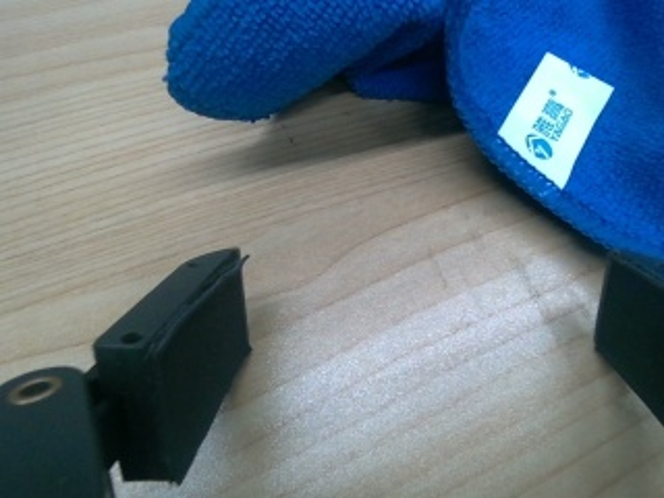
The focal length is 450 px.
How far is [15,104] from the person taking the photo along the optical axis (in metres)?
0.148

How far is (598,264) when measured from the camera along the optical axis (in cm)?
10.6

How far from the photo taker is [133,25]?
0.530 feet

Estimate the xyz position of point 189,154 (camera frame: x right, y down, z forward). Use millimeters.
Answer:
(-40, -27, 132)

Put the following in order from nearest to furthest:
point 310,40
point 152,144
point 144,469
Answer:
point 144,469, point 310,40, point 152,144

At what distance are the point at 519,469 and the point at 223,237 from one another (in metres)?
0.087

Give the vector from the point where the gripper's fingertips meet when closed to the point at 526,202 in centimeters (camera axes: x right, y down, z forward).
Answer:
(3.2, -2.0, 0.4)

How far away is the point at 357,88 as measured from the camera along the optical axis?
0.140 m

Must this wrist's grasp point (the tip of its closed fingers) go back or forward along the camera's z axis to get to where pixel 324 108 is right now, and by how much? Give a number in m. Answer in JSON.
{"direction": "forward", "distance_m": 0.025}

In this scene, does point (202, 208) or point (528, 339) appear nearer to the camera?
point (528, 339)

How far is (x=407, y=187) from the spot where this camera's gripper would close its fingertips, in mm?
25

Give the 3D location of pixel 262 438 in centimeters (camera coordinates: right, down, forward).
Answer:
(-1.4, 4.0, 9.5)

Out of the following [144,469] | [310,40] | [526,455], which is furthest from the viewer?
[310,40]

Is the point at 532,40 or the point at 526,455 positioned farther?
the point at 532,40

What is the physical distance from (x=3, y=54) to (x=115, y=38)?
1.42 inches

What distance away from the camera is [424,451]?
3.56 inches

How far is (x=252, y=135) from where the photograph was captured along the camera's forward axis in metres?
0.135

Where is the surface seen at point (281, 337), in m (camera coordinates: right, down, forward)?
(-0.011, 0.020, 0.104)

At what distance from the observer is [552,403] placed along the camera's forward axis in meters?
0.091

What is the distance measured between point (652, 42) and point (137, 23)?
17.1 cm

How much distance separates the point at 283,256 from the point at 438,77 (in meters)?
0.076

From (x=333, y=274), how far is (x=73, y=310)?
0.203ft

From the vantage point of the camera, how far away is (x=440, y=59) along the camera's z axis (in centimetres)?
14.0

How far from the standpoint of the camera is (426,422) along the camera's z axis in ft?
0.303

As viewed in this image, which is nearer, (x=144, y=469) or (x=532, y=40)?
(x=144, y=469)

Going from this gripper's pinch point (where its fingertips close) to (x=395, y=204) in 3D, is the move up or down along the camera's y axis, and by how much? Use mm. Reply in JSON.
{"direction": "up", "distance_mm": 19}
